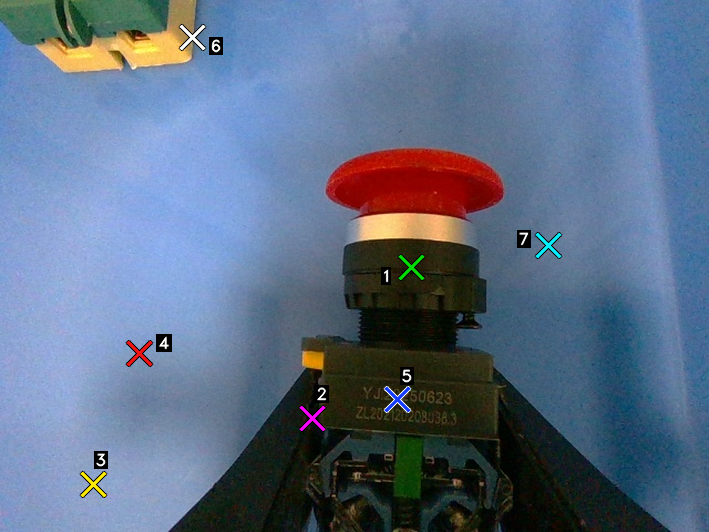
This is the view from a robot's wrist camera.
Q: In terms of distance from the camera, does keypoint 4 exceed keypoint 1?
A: yep
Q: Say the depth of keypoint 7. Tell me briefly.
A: Maybe 11.6cm.
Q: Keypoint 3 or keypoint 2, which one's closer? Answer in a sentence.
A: It looks like keypoint 2 is nearer.
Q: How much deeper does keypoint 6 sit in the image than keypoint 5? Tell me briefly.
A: By about 5.8cm.
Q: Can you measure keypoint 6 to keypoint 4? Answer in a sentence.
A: It comes to 9.7cm.
